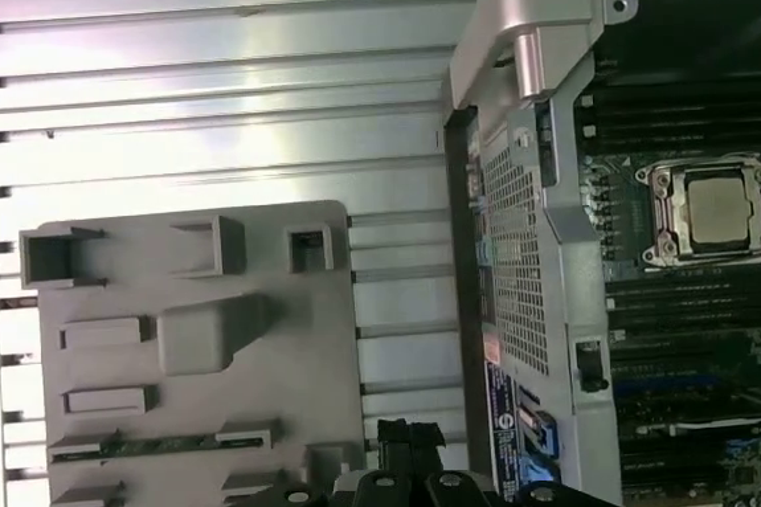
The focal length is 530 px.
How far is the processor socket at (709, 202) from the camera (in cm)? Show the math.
True size ≈ 7.2 cm
Endpoints: (706, 159), (715, 263)
Size in pixels = √((715 - 706)² + (263 - 159)²) = 104 px
Distance from the camera = focal length · true size / size in pixels = 530 · 7.2 / 104 = 36.7 cm
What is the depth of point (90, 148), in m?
0.373
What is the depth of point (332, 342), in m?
0.365
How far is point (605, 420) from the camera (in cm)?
20.4
